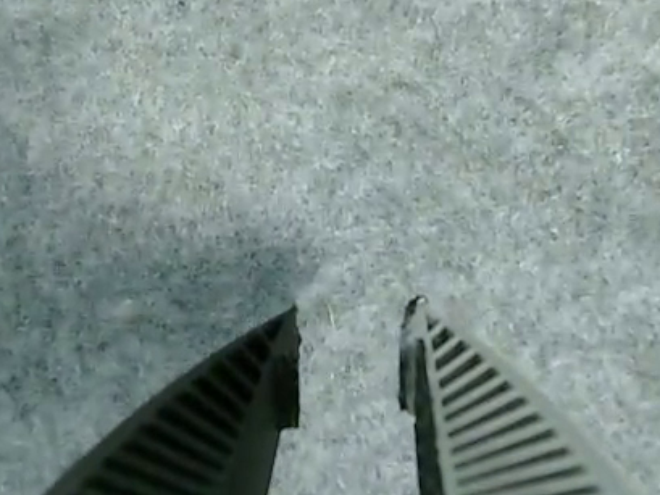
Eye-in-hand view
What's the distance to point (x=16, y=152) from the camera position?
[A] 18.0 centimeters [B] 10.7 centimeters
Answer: A
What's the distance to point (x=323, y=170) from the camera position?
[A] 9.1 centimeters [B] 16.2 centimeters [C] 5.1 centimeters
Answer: B
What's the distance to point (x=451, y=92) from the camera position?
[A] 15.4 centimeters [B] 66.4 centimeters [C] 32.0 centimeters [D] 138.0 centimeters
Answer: A
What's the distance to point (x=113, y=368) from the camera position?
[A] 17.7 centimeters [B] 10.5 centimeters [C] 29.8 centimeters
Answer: A
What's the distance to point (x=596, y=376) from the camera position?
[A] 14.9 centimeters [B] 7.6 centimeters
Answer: A
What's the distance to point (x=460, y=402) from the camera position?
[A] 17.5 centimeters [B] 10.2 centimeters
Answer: B
